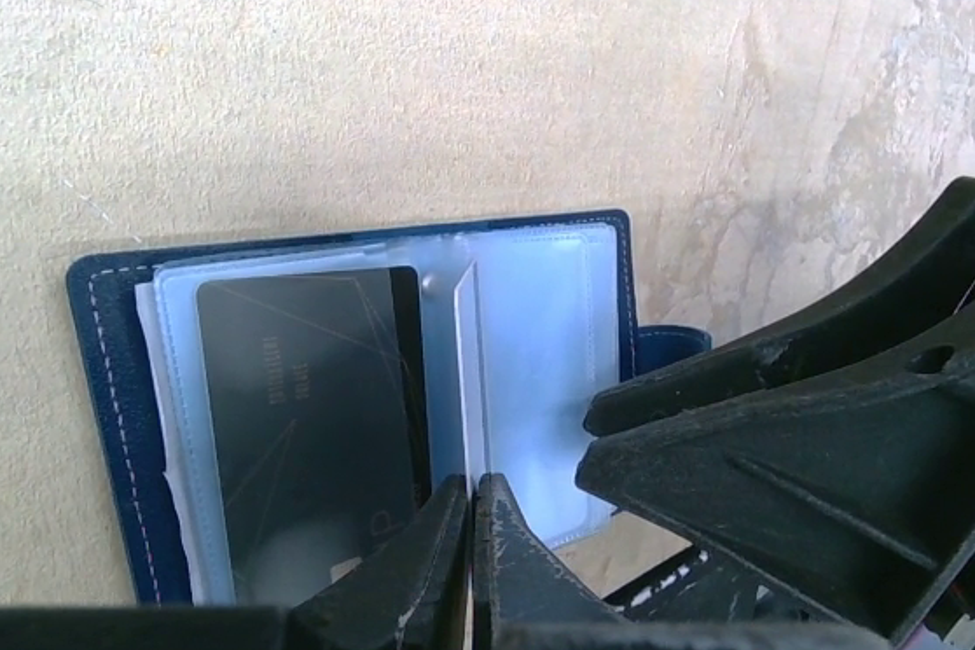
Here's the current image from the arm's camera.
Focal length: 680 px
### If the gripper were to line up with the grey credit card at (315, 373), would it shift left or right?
Left

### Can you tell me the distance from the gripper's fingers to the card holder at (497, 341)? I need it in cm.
5 centimetres

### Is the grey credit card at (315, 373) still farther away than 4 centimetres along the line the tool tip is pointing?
No

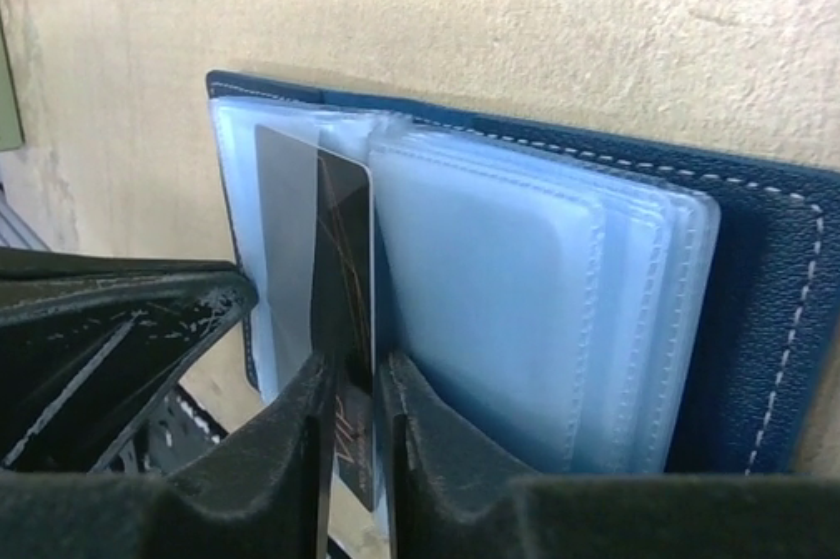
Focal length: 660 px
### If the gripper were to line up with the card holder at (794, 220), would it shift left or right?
Right

